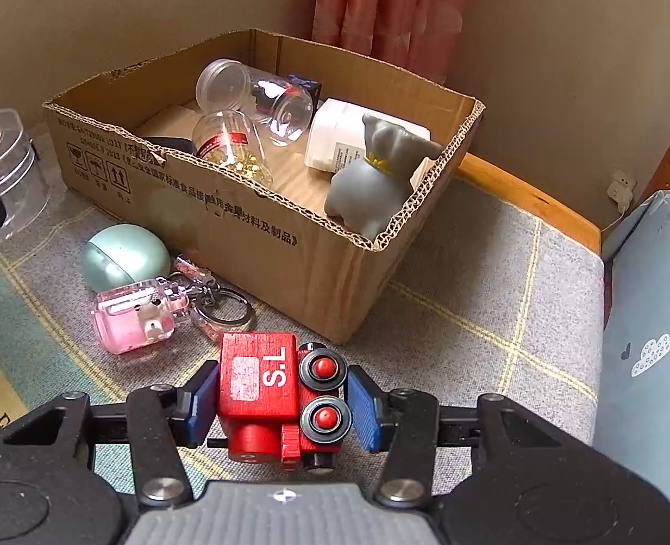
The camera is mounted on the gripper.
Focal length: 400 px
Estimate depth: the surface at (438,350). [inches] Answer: 9.1
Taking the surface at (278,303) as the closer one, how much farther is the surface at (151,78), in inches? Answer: 3.0
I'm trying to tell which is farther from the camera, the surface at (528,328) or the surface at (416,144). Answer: surface at (528,328)
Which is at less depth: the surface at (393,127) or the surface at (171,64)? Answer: surface at (393,127)
